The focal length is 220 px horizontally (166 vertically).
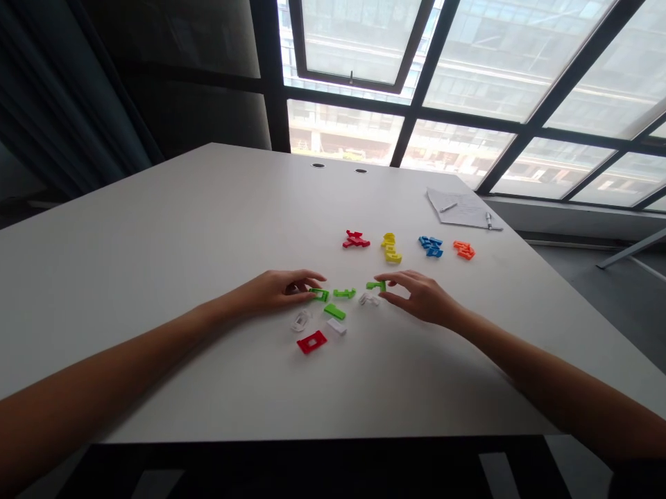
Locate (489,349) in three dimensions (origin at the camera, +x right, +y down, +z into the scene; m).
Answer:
(0.221, 0.188, 0.280)

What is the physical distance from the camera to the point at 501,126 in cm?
131.0

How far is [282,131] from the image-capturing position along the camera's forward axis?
1.503 meters

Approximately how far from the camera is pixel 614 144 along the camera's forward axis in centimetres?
132.9

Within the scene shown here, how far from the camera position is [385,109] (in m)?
1.254

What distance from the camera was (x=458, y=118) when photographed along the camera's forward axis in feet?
4.213

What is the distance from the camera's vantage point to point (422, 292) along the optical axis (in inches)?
12.36

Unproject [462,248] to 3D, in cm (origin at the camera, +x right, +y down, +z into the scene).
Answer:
(34.6, -0.4, 53.7)

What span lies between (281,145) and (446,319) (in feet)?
5.835

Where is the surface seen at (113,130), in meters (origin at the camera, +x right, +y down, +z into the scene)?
(-1.259, -0.921, 1.436)

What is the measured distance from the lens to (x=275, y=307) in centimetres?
34.2

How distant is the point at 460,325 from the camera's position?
0.289m

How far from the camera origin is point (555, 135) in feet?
4.278
